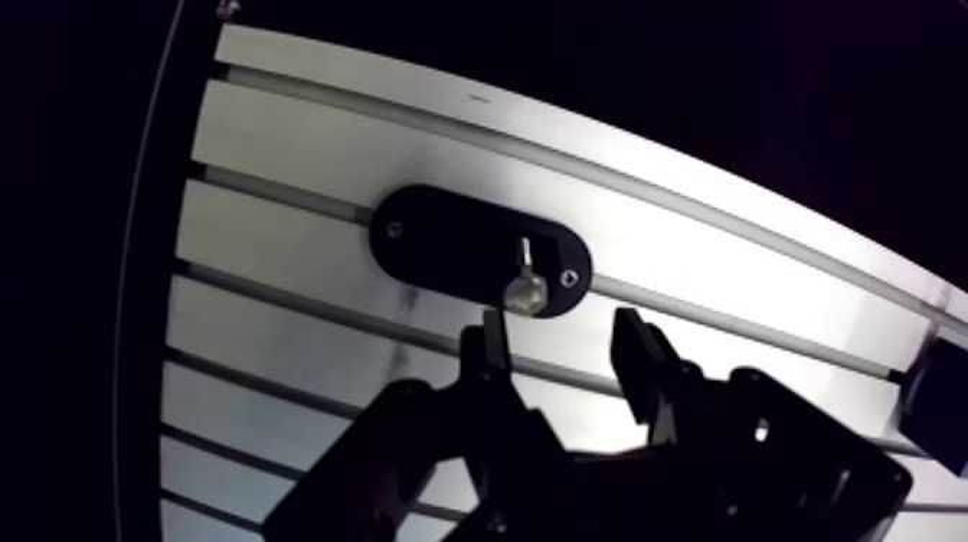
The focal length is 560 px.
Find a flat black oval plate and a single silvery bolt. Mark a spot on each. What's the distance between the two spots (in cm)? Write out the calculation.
Flat black oval plate: pixel (445, 245), depth ≈ 24.7 cm
Single silvery bolt: pixel (523, 281), depth ≈ 20.9 cm
Gap across the image ≈ 3.4 cm
Depth gap = 24.7 - 20.9 = 3.8 cm
Distance = sqrt(gap across the image^2 + depth gap^2) = sqrt(3.4^2 + 3.8^2) = 5.1 cm
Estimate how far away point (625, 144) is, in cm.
25.0
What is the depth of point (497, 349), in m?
0.149
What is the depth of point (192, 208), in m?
0.249
